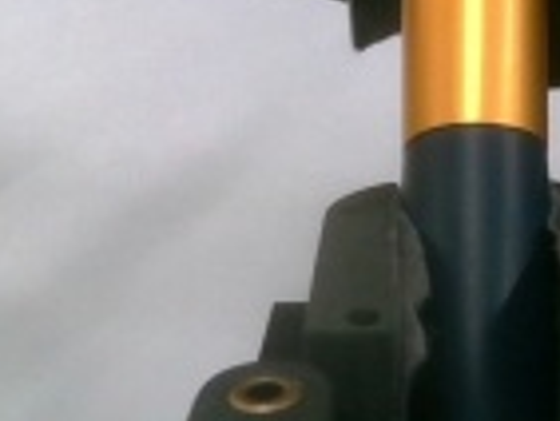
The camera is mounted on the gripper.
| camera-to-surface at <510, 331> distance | 8.0 centimeters |
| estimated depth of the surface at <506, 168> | 8.1 centimeters |
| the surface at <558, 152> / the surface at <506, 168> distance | 35.0 centimeters |
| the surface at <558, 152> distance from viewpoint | 41.1 centimeters |
